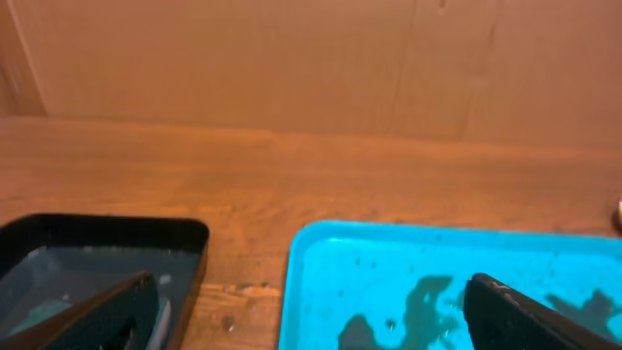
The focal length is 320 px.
Q: Is point (591, 292) farther from the camera than point (458, 44), or is it the other way around?
A: point (458, 44)
Q: what depth is point (104, 171) at
Round it.
A: 45 cm
Q: Which of point (141, 170) and point (603, 157) is at the greater distance from the camera?
A: point (603, 157)
Q: Point (591, 292) to point (141, 170), how far? Round it.
A: 55 cm
